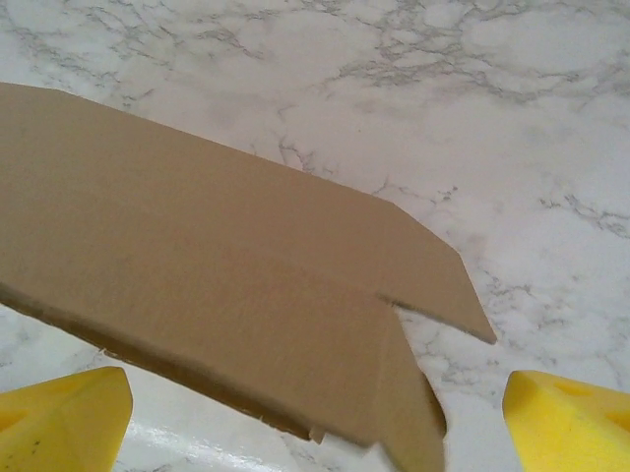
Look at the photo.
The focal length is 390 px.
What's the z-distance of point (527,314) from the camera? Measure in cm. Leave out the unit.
28.9
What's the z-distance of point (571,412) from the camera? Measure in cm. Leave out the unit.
7.0
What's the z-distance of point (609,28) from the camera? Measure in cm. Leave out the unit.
30.8
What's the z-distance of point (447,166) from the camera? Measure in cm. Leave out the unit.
30.8
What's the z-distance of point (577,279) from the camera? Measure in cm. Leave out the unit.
28.8
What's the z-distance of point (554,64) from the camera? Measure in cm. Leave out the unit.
30.9
